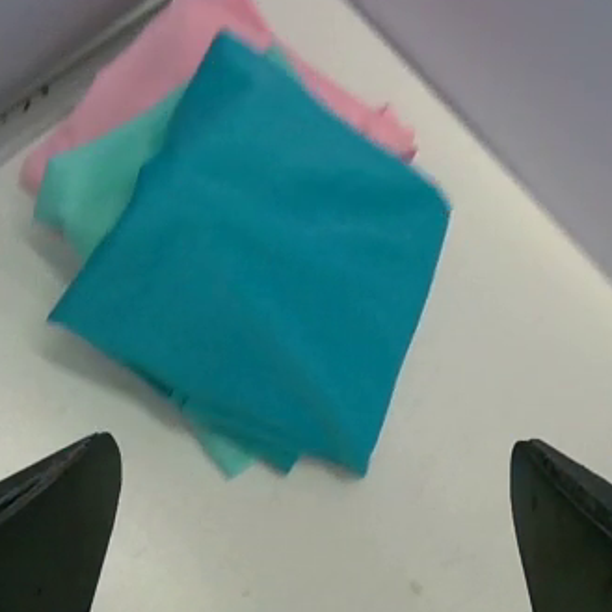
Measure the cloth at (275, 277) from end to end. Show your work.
Actual size ≈ 21.0 cm
Edges: (193, 417), (361, 135)
Size in pixels = √((361 - 193)² + (417 - 135)²) = 328 px
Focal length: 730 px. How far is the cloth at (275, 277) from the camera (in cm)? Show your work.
Distance from the camera = focal length × actual size / size in pixels = 730 × 21.0 / 328 = 46.7 cm
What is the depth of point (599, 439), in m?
0.622
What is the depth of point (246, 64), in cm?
43.9
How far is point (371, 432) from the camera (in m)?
0.481
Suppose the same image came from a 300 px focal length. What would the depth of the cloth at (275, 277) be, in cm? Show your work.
Distance from the camera = focal length × actual size / size in pixels = 300 × 21.0 / 328 = 19.2 cm
